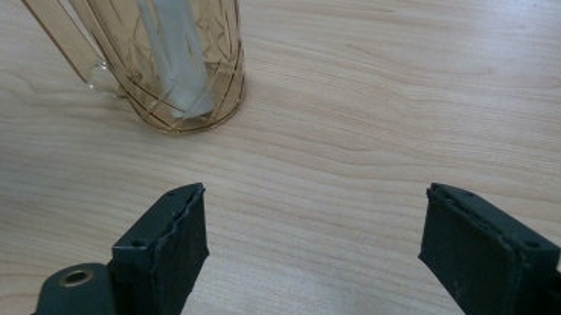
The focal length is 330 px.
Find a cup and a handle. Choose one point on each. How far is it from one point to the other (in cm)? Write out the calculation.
Cup: at (215, 75), depth ≈ 17.3 cm
Handle: at (66, 37), depth ≈ 18.1 cm
Gap across the image ≈ 8.7 cm
Depth gap = 18.1 - 17.3 = 0.8 cm
Total distance = sqrt(gap across the image^2 + depth gap^2) = sqrt(8.7^2 + 0.8^2) = 8.7 cm
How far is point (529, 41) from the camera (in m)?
0.235
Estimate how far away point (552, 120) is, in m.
0.190
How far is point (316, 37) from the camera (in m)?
0.246
